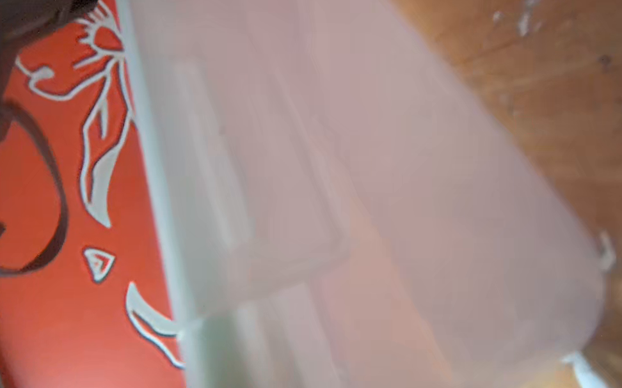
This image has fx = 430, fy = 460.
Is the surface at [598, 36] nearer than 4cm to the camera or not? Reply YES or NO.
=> NO
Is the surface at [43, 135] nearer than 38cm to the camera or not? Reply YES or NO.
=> NO
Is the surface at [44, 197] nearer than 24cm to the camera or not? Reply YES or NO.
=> NO
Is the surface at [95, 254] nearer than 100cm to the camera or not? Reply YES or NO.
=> YES
